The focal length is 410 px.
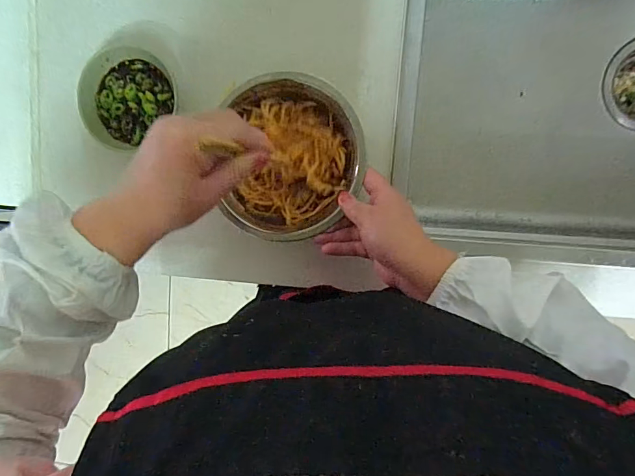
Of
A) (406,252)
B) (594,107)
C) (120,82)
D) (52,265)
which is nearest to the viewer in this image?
(52,265)

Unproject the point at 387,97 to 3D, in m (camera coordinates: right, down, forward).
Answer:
(0.077, -0.158, 0.482)

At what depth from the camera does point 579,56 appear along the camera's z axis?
0.66 m

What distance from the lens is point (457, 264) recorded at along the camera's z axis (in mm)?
350

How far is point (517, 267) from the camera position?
19.12 inches

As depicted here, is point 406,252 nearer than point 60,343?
No

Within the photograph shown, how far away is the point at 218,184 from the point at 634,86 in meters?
0.76

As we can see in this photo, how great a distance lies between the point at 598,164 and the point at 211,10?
0.60 meters

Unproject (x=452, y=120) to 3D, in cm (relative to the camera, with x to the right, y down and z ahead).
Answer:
(20.7, -18.2, 66.8)

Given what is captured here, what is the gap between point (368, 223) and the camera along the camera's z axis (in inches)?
15.32

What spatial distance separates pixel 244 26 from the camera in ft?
1.61

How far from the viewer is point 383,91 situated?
0.48 metres

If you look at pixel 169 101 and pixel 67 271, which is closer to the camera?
pixel 67 271

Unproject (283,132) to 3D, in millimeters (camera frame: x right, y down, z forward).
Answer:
(-38, -112, 446)

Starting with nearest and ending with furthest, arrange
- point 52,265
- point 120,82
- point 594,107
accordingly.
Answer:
1. point 52,265
2. point 120,82
3. point 594,107

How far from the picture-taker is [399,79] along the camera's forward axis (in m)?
0.48

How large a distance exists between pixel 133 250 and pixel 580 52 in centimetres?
70.6

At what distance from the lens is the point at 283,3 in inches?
19.16

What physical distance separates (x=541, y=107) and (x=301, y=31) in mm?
408

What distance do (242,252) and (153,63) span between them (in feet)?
0.81

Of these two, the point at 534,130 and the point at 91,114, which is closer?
the point at 91,114

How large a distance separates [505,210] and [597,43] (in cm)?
27.1

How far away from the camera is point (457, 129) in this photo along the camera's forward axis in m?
0.67
